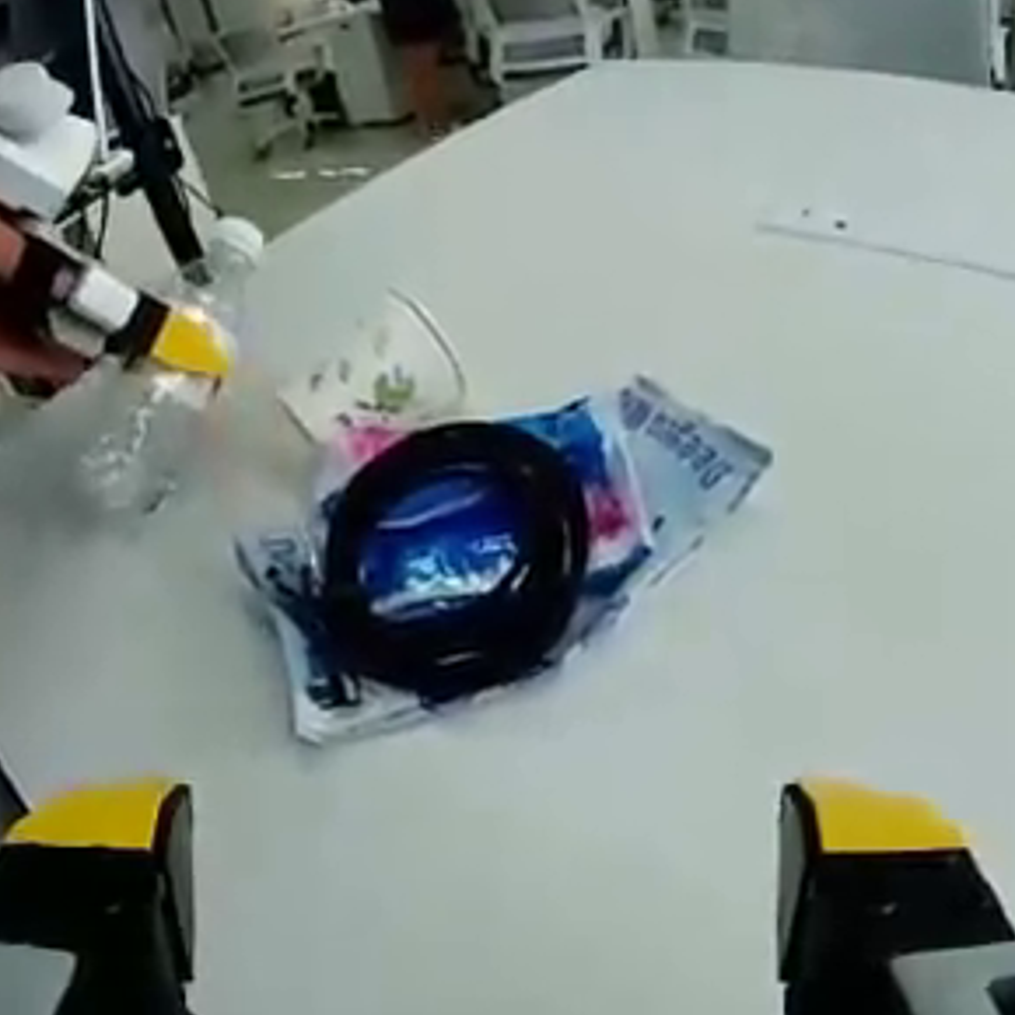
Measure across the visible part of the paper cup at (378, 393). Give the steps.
Real size ~ 7.8 cm
Edges: (326, 440), (443, 335)
Size in the image = sqrt((443 - 326)**2 + (440 - 335)**2) = 157 px
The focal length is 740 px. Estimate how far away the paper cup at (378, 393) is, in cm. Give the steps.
Depth = focal length * real size / size in the image = 740 * 7.8 / 157 = 36.8 cm
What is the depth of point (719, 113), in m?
0.747
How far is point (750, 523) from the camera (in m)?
0.295
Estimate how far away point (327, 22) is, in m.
3.741
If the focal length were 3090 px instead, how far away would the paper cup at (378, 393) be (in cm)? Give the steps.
Depth = focal length * real size / size in the image = 3090 * 7.8 / 157 = 153.5 cm
